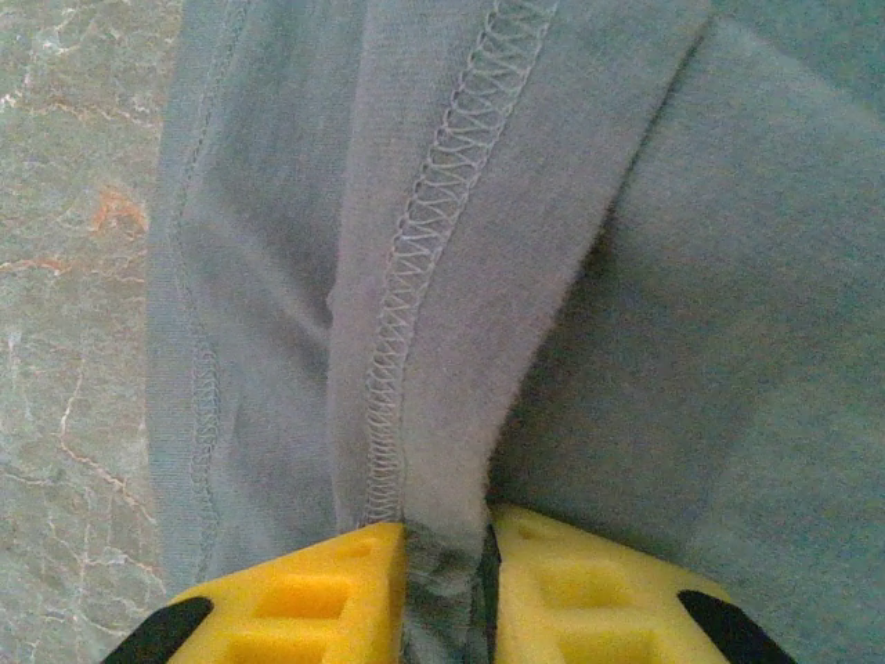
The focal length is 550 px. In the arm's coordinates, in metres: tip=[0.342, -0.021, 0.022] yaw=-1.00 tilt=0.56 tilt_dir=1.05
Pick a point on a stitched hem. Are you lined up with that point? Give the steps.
Stitched hem: at (432, 231)
Going straight down, the gripper lands at: (442, 534)
Offset right in the image ≈ 0.008 m
Offset up in the image ≈ 0.046 m
Image right, in the arm's axes = (cos(yaw), sin(yaw)) = (cos(-1.00), sin(-1.00)) = (0.540, -0.841)
Image up, in the arm's axes = (-sin(yaw), cos(yaw)) = (0.841, 0.540)
Move = offset right × image right + offset up × image up = 0.008 × (0.540, -0.841) + 0.046 × (0.841, 0.540) = (0.043, 0.018) m
Target = tip + move = (0.342, -0.021) + (0.043, 0.018) = (0.385, -0.003) m
Distance to move = √(0.043² + 0.018²) = 0.047 m
Lined up (within 0.02 m)? 0.047 ≥ 0.02, so no
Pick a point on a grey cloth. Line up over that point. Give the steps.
Grey cloth: at (567, 238)
Going straight down, the gripper lands at: (442, 534)
Offset right in the image ≈ 0.025 m
Offset up in the image ≈ 0.045 m
Image right, in the arm's axes = (cos(yaw), sin(yaw)) = (cos(-1.00), sin(-1.00)) = (0.540, -0.841)
Image up, in the arm's axes = (-sin(yaw), cos(yaw)) = (0.841, 0.540)
Move = offset right × image right + offset up × image up = 0.025 × (0.540, -0.841) + 0.045 × (0.841, 0.540) = (0.051, 0.003) m
Target = tip + move = (0.342, -0.021) + (0.051, 0.003) = (0.393, -0.018) m
Distance to move = √(0.051² + 0.003²) = 0.051 m
Lined up to begin with (within 0.02 m)? 0.051 ≥ 0.02, so no
